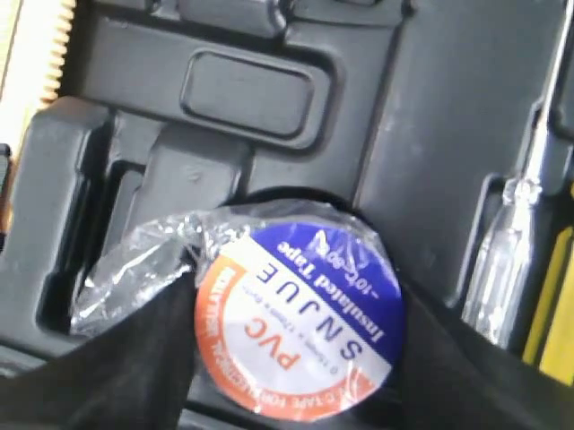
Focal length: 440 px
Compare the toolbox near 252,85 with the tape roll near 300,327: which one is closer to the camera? tape roll
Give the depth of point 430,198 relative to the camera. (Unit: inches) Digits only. 4.4
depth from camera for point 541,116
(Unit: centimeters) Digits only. 11.1
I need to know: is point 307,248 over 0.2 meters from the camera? no
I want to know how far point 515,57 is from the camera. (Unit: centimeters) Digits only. 11.2
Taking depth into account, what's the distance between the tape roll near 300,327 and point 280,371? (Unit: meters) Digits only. 0.010
